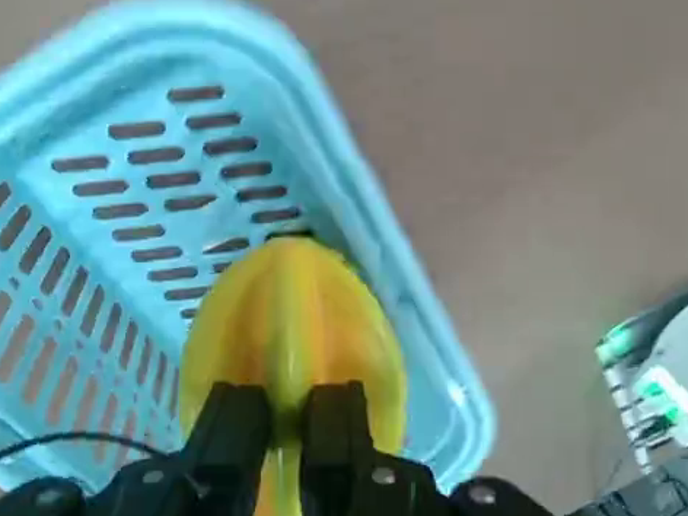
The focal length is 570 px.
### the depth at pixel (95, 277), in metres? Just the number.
0.408

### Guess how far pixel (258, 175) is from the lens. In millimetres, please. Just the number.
412

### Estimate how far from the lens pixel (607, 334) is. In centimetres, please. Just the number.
58.3

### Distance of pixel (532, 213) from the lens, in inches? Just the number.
19.2

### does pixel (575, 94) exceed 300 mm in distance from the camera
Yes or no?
Yes.

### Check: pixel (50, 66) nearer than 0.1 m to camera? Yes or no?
No.

